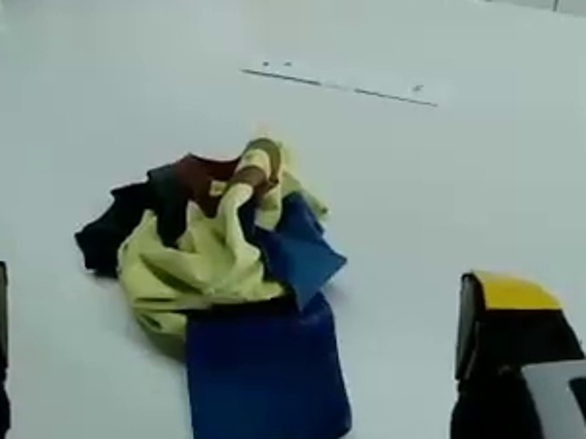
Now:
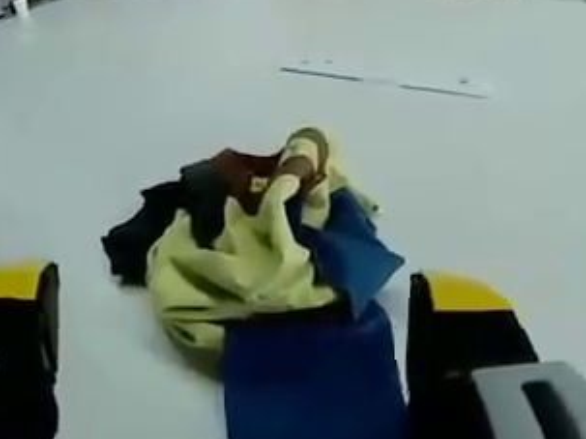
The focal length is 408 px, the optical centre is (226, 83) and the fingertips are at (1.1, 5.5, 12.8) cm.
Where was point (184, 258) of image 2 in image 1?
[151, 255]
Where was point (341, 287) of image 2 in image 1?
[287, 283]
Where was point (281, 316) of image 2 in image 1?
[237, 307]
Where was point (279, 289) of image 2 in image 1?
[233, 283]
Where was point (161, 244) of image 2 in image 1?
[131, 242]
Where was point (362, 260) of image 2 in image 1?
[308, 259]
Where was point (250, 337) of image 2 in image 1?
[209, 326]
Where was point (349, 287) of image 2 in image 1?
[294, 283]
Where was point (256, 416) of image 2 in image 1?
[216, 396]
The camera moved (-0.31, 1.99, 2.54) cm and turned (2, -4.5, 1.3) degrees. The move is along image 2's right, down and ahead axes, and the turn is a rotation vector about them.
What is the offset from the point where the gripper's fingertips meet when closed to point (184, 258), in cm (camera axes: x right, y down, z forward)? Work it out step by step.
Same point in image 1: (151, 255)
Lens distortion: too large to triangulate
Depth by eye ≈ 21.1 cm
Right of the camera ≈ -2.3 cm
Down from the camera ≈ 9.7 cm
From the fingertips = (right, down, depth) - fingertips = (-2.3, 9.7, 21.1) - (1.1, 5.5, 12.8) = (-3.4, 4.2, 8.3) cm
Would closing now pinch that exact spot? no
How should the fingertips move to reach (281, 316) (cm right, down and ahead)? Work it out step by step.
Same point in image 1: (237, 307)
Lens distortion: too large to triangulate
Depth by eye ≈ 19.2 cm
Right of the camera ≈ 2.9 cm
Down from the camera ≈ 12.5 cm
From the fingertips = (right, down, depth) - fingertips = (2.9, 12.5, 19.2) - (1.1, 5.5, 12.8) = (1.8, 7.0, 6.4) cm
Would closing now pinch that exact spot? no
